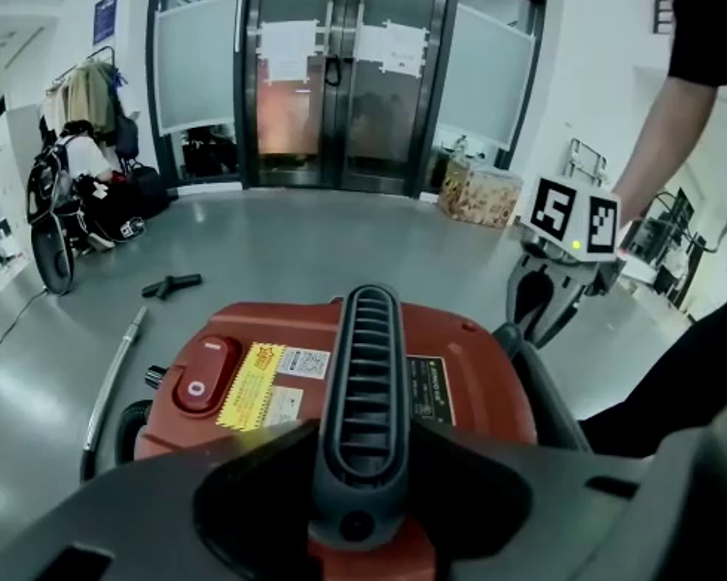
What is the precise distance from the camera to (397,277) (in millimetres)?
1015

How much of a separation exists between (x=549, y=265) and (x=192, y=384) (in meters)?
0.342

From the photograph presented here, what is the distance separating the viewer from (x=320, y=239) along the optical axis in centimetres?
121.7

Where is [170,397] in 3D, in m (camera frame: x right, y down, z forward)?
(-0.121, 0.065, 0.104)

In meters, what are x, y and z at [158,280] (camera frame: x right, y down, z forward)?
(-0.929, -0.063, 0.809)

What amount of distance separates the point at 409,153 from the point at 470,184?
0.671m

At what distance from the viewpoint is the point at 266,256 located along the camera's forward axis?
40.71 inches

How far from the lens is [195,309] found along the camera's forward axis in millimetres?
706

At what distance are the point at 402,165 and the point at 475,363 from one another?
227.8cm

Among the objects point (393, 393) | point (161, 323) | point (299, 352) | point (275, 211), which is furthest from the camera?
point (275, 211)

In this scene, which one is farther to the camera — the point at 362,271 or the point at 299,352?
the point at 362,271

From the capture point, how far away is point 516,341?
0.175m

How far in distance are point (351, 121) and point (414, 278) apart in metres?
1.647

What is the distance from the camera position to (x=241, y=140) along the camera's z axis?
168.0cm

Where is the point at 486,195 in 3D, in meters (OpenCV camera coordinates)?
(1.030, -0.810, 1.695)

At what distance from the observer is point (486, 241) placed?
1569mm

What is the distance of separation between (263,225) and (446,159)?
1798 millimetres

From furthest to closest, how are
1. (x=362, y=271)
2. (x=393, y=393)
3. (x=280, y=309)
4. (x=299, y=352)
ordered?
(x=362, y=271)
(x=280, y=309)
(x=299, y=352)
(x=393, y=393)

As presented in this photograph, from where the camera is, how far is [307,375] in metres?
0.128

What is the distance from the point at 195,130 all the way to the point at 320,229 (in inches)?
71.34

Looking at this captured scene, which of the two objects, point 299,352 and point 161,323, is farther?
point 161,323

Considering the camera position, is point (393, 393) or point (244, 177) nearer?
point (393, 393)

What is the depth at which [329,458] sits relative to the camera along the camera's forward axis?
0.271ft
